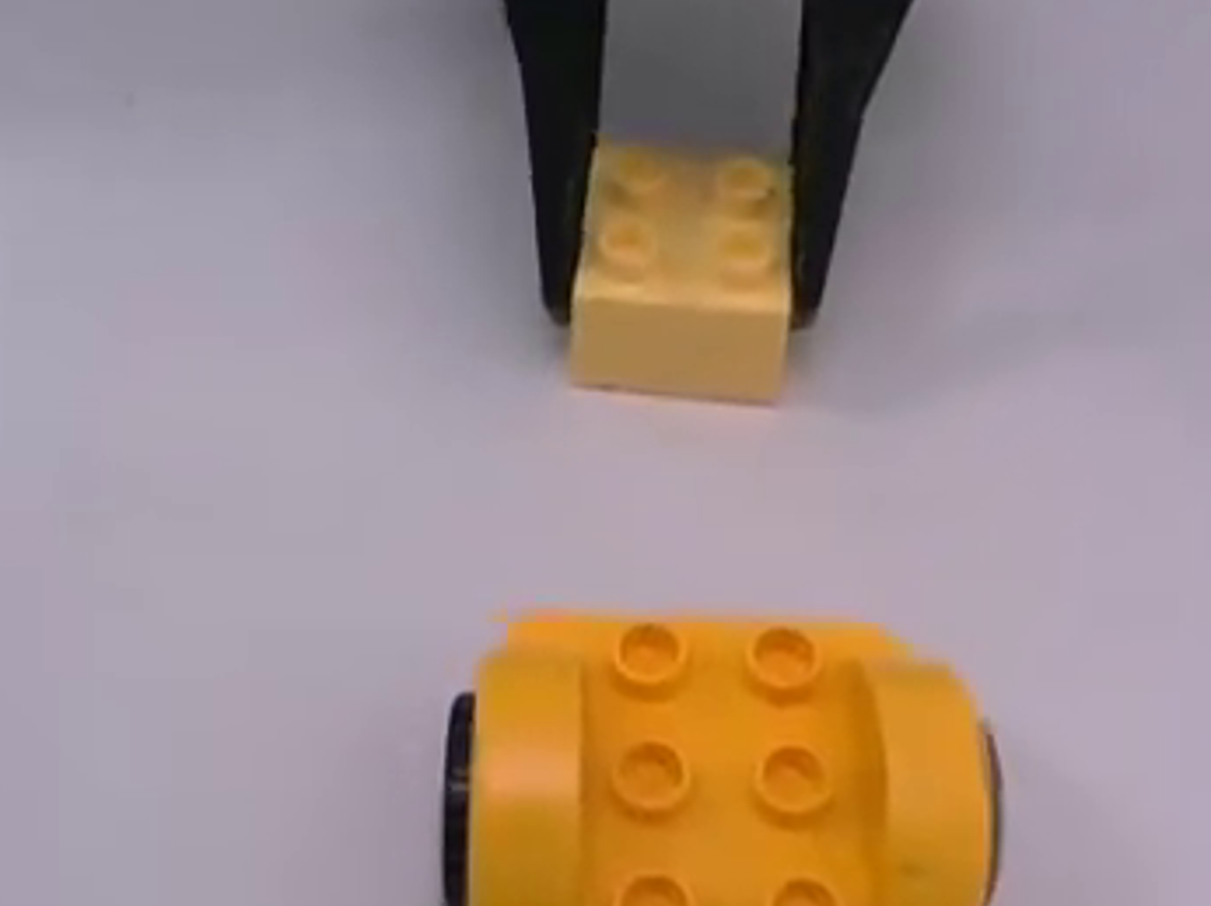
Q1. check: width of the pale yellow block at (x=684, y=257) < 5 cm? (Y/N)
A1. Y

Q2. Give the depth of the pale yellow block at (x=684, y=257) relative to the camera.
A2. 20.6 cm or so.

